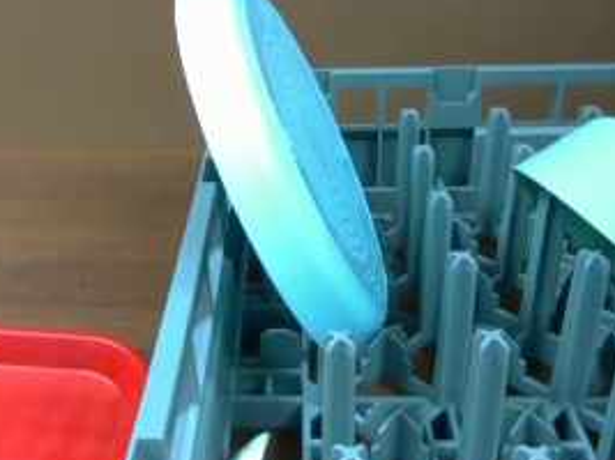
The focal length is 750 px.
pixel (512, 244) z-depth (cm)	43.3
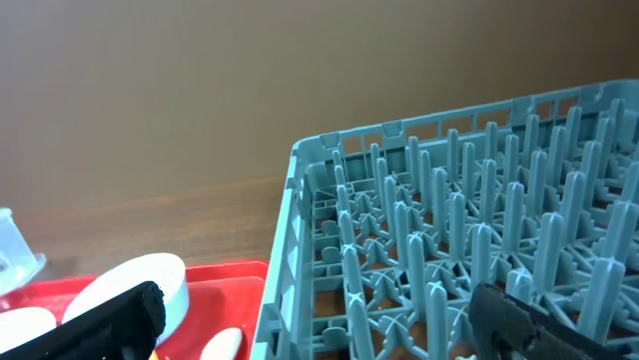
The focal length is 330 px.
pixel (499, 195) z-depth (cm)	38.2
